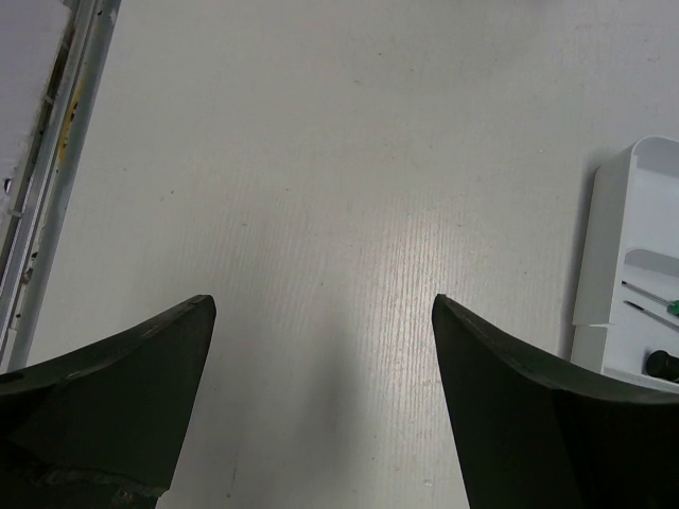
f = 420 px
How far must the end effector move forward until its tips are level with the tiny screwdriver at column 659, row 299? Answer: That'd be 3.3 inches.
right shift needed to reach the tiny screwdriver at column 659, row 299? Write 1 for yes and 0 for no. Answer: 1
